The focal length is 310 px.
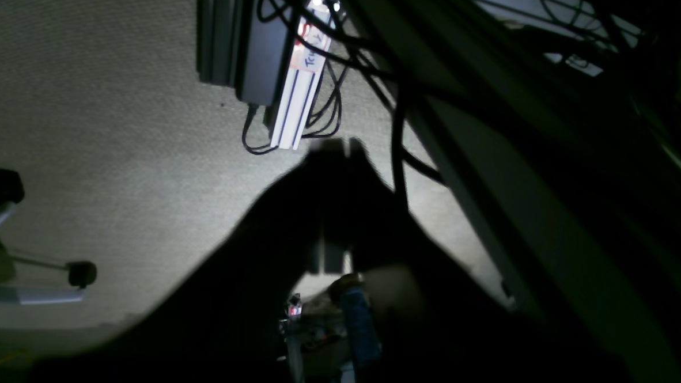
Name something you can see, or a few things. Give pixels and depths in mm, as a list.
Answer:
- aluminium rail (301,75): 545 mm

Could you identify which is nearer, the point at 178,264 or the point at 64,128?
the point at 64,128

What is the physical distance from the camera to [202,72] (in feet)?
1.734

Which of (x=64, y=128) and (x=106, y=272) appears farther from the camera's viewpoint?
(x=106, y=272)

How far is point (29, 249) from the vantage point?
818 millimetres

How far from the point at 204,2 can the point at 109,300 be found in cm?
109.2

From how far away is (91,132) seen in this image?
60.8cm

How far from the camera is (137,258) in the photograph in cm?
93.2

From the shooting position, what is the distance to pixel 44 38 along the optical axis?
475mm

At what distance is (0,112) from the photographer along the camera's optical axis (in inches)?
21.35

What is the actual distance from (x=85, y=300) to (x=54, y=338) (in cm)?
38.6

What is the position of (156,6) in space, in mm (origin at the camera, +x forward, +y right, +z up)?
(476, -286, 288)

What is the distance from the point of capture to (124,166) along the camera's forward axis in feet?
2.230

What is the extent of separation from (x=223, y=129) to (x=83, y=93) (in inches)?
9.66

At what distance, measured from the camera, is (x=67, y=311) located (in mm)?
1084

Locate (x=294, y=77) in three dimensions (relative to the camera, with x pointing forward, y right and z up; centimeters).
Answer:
(54.4, -8.0, 19.9)

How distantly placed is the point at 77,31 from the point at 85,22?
0.022 meters

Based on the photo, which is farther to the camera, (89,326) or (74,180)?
(89,326)
